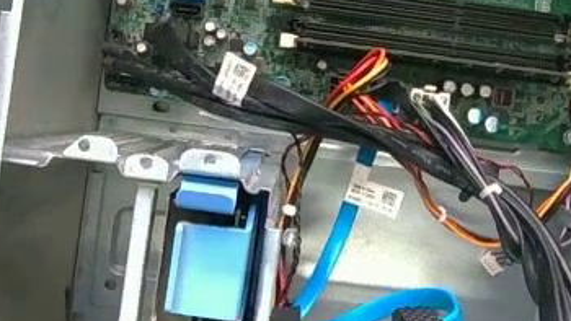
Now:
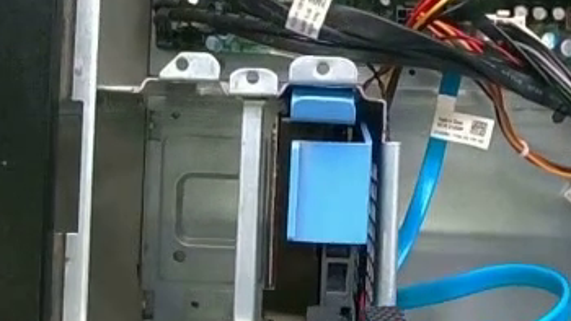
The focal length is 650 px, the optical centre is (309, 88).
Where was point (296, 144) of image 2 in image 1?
[180, 225]
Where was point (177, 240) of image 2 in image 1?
[109, 269]
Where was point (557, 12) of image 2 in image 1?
[484, 89]
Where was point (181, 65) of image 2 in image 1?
[83, 146]
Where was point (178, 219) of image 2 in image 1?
[112, 248]
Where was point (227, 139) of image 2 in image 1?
hidden
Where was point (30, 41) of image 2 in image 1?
out of view
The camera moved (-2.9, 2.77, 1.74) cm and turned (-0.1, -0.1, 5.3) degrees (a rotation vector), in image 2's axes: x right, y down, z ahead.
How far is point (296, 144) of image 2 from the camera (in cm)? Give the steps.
Same point in image 1: (180, 225)
Lens distortion: small
With the camera's turn undone = (180, 225) rotated by (0.1, 0.1, -5.3) degrees = (194, 235)
Disparity in x = 194 - 296 = -102 px
Pixels from centre = 194 - 309 = -115 px
Depth = (focal length * move right - pixels from centre * move ahead) / disparity = (650 * (-2.9) - (-115) * 1.74) / (-102) = (-1885 - (-200.1)) / (-102) = -1684.9 / (-102) = 16.5 cm
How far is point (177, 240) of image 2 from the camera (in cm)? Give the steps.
Same point in image 1: (109, 269)
Lens distortion: small
With the camera's turn undone = (109, 269) rotated by (0.1, 0.1, -5.3) degrees = (128, 285)
Disparity in x = 128 - 177 = -49 px
Pixels from centre = 128 - 309 = -181 px
Depth = (focal length * move right - pixels from centre * move ahead) / disparity = (650 * (-2.9) - (-181) * 1.74) / (-49) = (-1885 - (-314.94)) / (-49) = -1570.06 / (-49) = 32.0 cm
